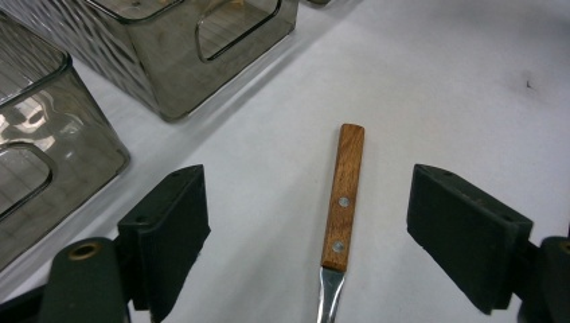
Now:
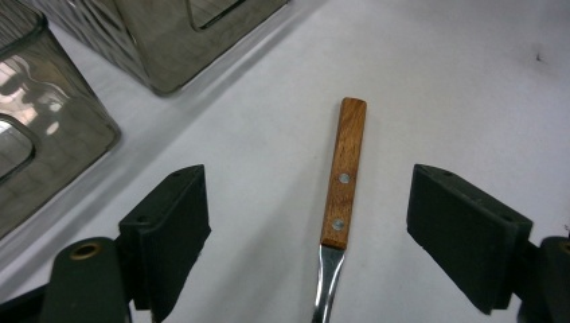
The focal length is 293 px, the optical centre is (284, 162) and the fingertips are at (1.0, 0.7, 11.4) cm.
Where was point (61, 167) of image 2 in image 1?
[73, 190]
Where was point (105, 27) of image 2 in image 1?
[119, 59]
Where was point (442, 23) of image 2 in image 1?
[436, 52]
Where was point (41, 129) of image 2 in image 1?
[58, 156]
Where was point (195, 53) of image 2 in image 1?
[202, 81]
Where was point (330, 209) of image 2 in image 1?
[330, 232]
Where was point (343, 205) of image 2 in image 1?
[343, 227]
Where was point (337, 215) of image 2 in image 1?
[337, 237]
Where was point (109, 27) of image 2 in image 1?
[123, 60]
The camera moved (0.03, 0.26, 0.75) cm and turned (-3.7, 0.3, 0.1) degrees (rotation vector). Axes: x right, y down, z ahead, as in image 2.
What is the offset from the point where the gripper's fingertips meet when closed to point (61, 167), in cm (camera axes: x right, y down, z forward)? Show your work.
Match in image 1: (73, 190)
Lens distortion: small
Corrected for the turn = (73, 190) rotated by (3.7, -0.3, -0.1) degrees = (72, 171)
Shift in x = 72 - 61 = 11 px
Pixels from centre = 72 - 284 = -212 px
Depth = (focal length * move right - pixels from centre * move ahead) / shift = (293 * 0.03 - (-212) * 0.75) / 11 = (8.79 - (-159)) / 11 = 167.79 / 11 = 15.3 cm
Right of the camera ~ -11.8 cm
Down from the camera ~ 0.3 cm
From the fingertips = (right, down, depth) - fingertips = (-11.8, 0.3, 15.3) - (1.0, 0.7, 11.4) = (-12.8, -0.4, 3.9) cm
Between the fingers? no
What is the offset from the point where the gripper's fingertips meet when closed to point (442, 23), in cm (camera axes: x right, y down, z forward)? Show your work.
Match in image 1: (436, 52)
Lens distortion: small
Corrected for the turn = (436, 52) rotated by (3.7, -0.3, -0.1) degrees = (438, 30)
Shift in y = 30 - 23 = 7 px, too small to triangulate
Depth ~ 25.0 cm
Right of the camera ~ 13.6 cm
Down from the camera ~ -12.0 cm
From the fingertips = (right, down, depth) - fingertips = (13.6, -12.0, 25.0) - (1.0, 0.7, 11.4) = (12.6, -12.7, 13.6) cm
Between the fingers? no
